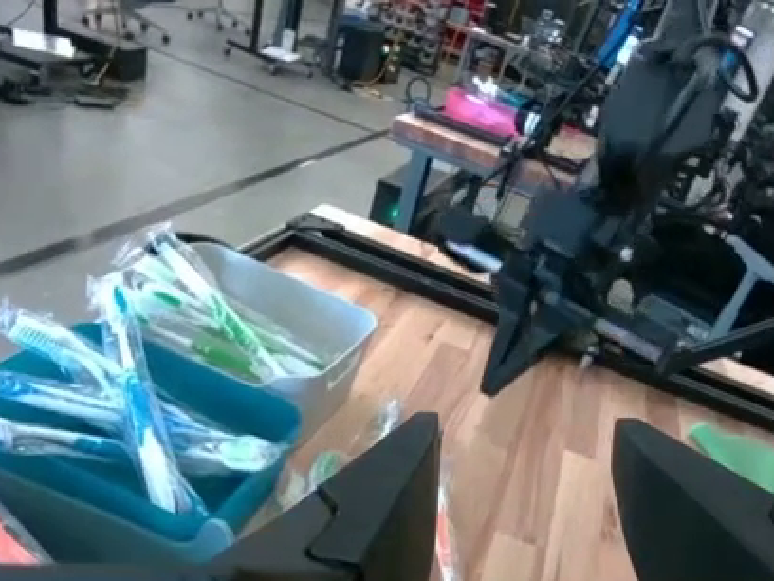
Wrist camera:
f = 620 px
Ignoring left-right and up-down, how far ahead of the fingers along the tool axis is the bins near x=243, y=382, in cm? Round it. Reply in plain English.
Estimated 32 cm.
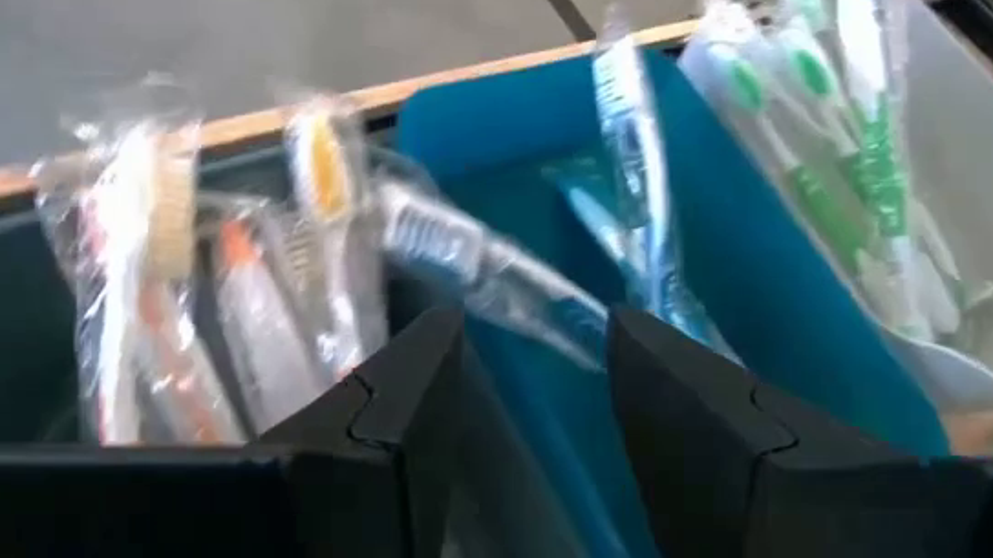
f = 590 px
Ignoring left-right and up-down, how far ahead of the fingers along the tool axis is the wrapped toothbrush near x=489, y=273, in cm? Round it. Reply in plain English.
Estimated 5 cm.
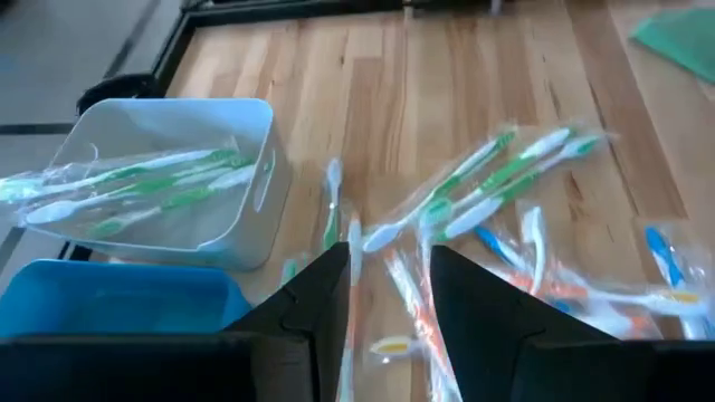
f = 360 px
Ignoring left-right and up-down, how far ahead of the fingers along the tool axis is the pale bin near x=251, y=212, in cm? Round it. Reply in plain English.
Estimated 17 cm.
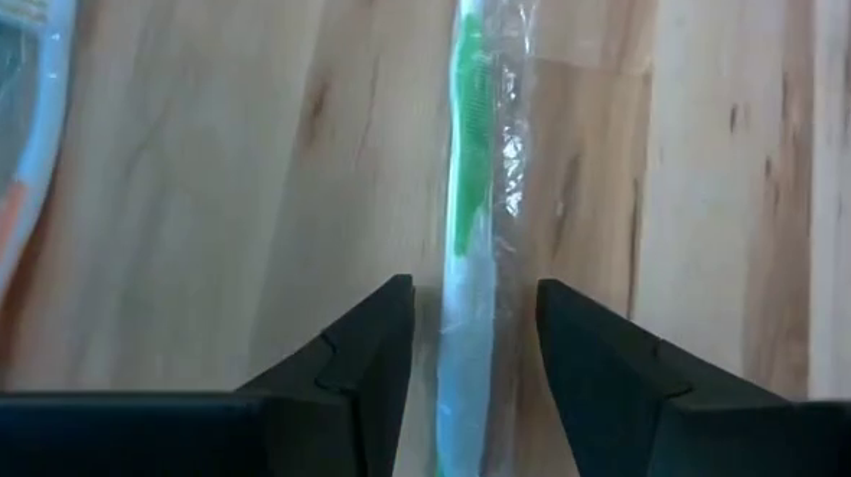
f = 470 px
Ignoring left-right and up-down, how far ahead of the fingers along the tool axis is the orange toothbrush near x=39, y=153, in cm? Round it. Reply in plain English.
Estimated 1 cm.
